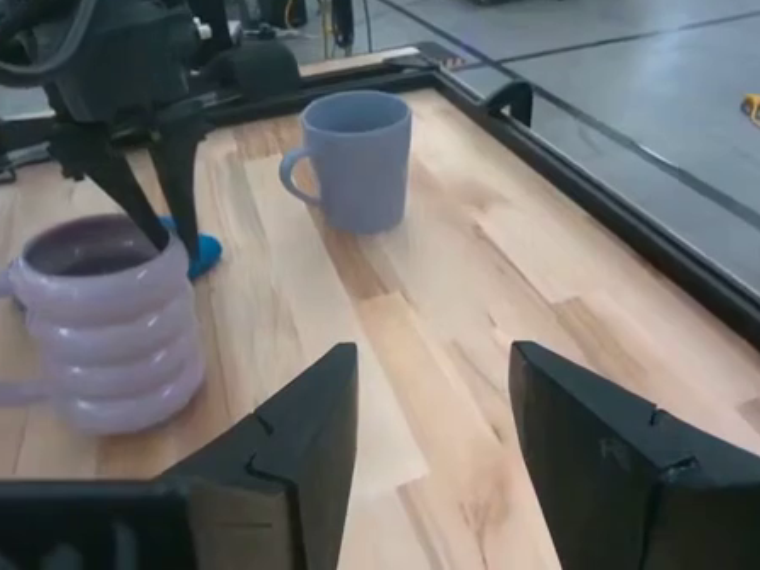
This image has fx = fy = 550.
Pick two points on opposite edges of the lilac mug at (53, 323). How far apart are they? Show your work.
Real size ≈ 10.3 cm
Endpoints: (39, 233), (68, 418)
Size in the image = √((68 − 39)² + (418 − 233)²) = 187 px
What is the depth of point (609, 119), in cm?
267.3
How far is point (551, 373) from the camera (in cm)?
8.7
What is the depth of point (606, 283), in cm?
41.0
